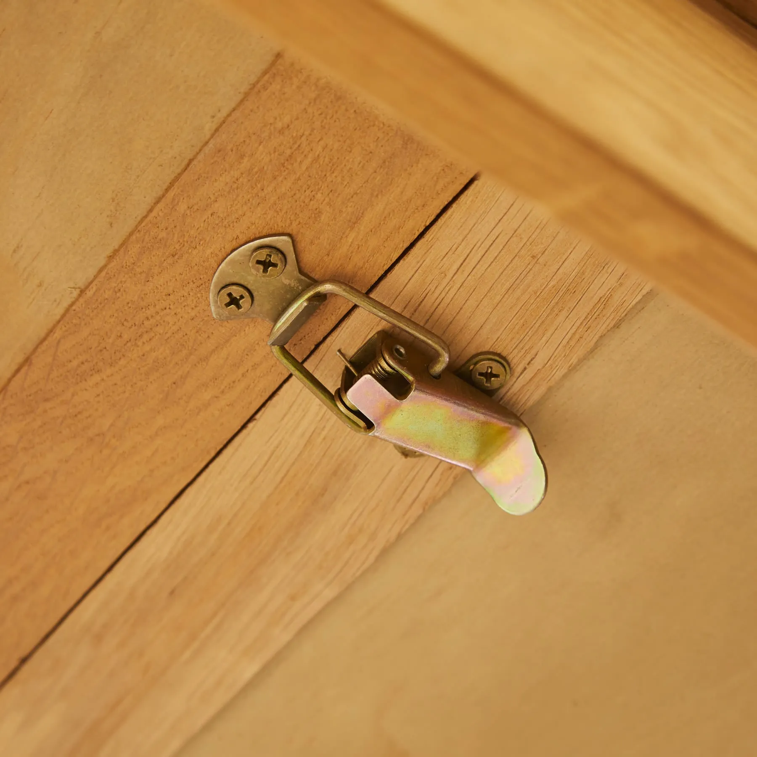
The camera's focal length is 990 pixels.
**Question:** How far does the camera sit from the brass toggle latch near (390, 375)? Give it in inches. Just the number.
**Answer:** 6.8

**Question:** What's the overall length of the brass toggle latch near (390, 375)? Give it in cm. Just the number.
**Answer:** 6.8

